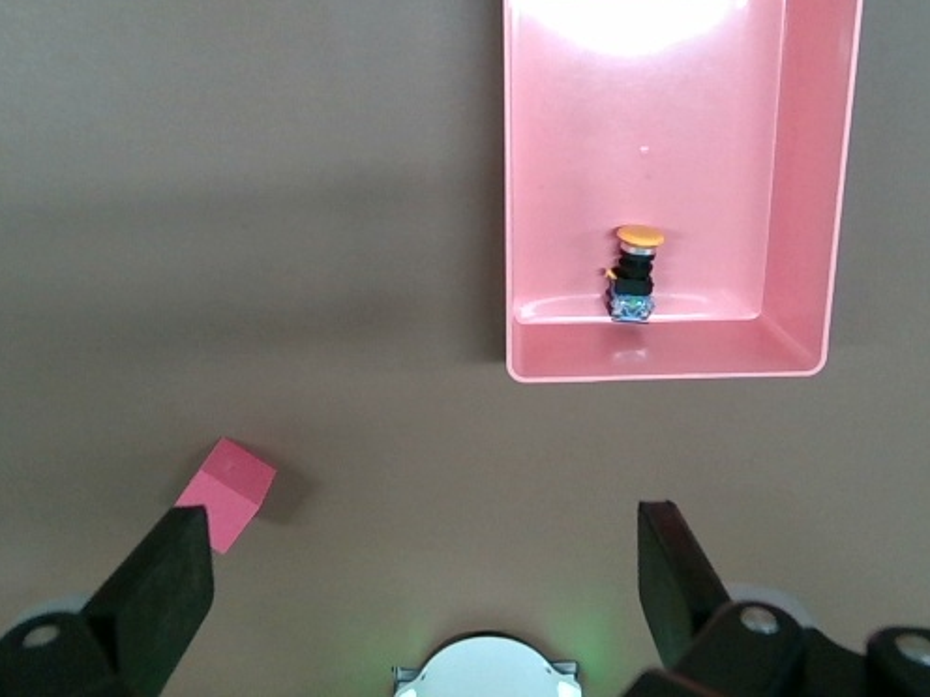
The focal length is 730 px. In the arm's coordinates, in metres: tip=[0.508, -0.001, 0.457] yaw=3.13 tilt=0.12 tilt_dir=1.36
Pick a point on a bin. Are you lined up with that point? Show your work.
Bin: at (675, 362)
Spot straight below the gripper: (467, 195)
Offset right in the picture ≈ 0.162 m
Offset up in the picture ≈ -0.123 m
Picture right, in the arm's axes = (cos(yaw), sin(yaw)) = (cos(3.13), sin(3.13)) = (-1.000, 0.012)
Picture up, in the arm's axes = (-sin(yaw), cos(yaw)) = (-0.012, -1.000)
Move = offset right * picture right + offset up * picture up = 0.162 * (-1.000, 0.012) + (-0.123) * (-0.012, -1.000) = (-0.161, 0.125) m
New position = tip + move = (0.508, -0.001) + (-0.161, 0.125) = (0.347, 0.124) m
Length of the move = sqrt((-0.161)^2 + 0.125^2) = 0.204 m
Lined up (within 0.02 m)? 0.204 >= 0.02, so no
